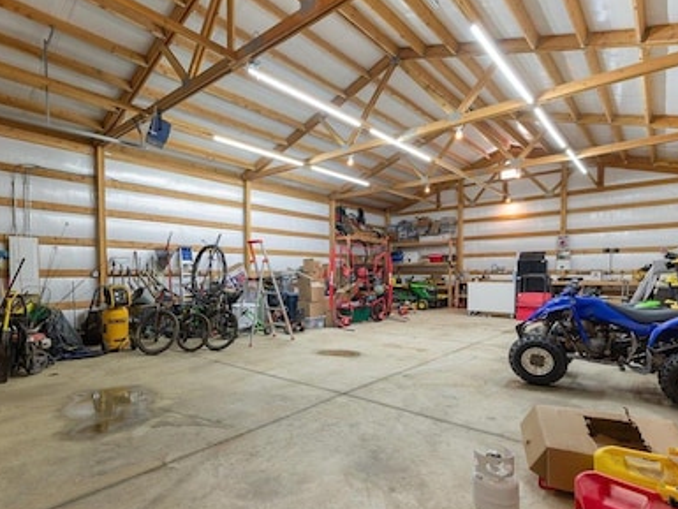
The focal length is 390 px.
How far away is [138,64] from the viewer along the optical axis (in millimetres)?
5075

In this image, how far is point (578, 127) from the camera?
327 inches

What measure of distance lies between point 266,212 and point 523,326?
6.40 metres

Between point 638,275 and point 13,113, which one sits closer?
point 13,113

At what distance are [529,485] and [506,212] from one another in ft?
34.9

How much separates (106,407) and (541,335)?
4291mm

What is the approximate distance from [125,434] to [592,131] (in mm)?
9582

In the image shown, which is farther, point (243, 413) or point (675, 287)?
point (675, 287)

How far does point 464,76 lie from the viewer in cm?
656

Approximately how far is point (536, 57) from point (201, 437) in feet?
19.2

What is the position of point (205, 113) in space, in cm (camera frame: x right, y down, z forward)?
(-232, -235, 647)

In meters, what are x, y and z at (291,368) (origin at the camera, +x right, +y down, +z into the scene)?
(-0.61, 1.38, 4.54)

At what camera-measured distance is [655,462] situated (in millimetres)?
1687

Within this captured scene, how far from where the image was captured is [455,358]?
5.27m

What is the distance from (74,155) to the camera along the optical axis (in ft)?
19.6

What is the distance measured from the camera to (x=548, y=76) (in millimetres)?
5731

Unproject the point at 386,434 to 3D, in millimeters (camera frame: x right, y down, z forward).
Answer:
(305, 1268, 2703)

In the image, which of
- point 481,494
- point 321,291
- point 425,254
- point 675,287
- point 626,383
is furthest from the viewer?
point 425,254

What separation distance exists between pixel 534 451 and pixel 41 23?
6079 mm

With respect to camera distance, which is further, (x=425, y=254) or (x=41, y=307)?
(x=425, y=254)

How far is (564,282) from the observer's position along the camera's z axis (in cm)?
1030

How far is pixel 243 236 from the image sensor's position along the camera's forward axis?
8.69 metres

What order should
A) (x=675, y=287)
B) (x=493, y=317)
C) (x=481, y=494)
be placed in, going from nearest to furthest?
(x=481, y=494) < (x=675, y=287) < (x=493, y=317)
